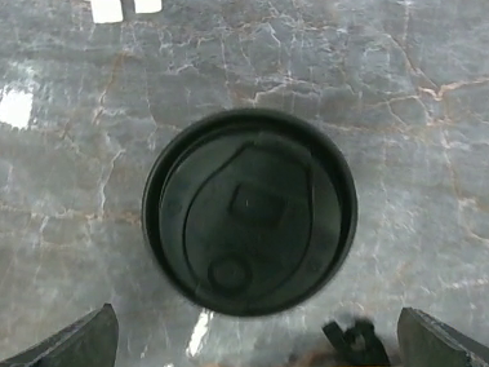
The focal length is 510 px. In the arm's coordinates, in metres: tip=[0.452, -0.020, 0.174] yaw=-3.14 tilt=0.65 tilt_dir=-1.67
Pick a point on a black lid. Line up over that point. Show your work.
Black lid: pixel (249, 203)
Spot straight below the gripper: (247, 272)
Error right in the picture ≈ 0.001 m
Error up in the picture ≈ 0.028 m
Picture right, in the arm's axes = (cos(yaw), sin(yaw)) = (cos(-3.14), sin(-3.14)) = (-1.000, -0.002)
Picture up, in the arm's axes = (-sin(yaw), cos(yaw)) = (0.002, -1.000)
Move = error right × picture right + error up × picture up = 0.001 × (-1.000, -0.002) + 0.028 × (0.002, -1.000) = (-0.001, -0.028) m
Goal = tip + move = (0.452, -0.020) + (-0.001, -0.028) = (0.451, -0.048) m
Length of the move = √((-0.001)² + (-0.028)²) = 0.028 m
Already lined up (within 0.02 m)? 0.028 ≥ 0.02, so no
